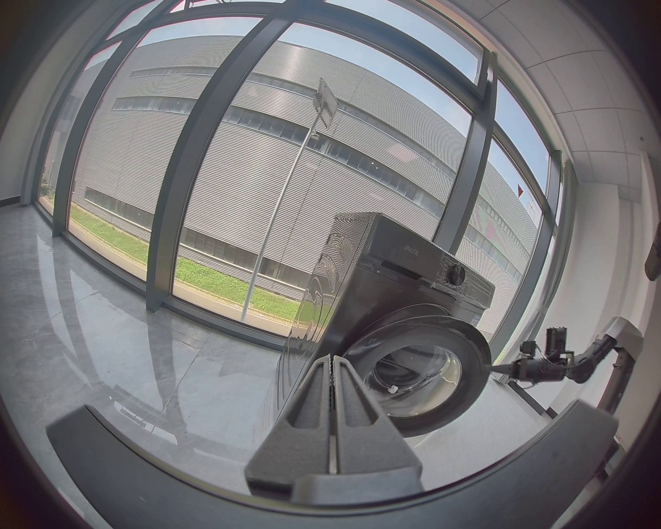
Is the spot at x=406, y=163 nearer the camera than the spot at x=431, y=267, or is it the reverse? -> The spot at x=431, y=267
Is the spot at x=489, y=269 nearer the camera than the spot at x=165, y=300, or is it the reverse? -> The spot at x=165, y=300
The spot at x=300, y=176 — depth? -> ~85.1 cm
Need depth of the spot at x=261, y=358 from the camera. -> ~87.2 cm
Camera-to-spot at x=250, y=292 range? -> ~94.8 cm
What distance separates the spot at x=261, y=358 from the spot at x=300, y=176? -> ~98.3 cm
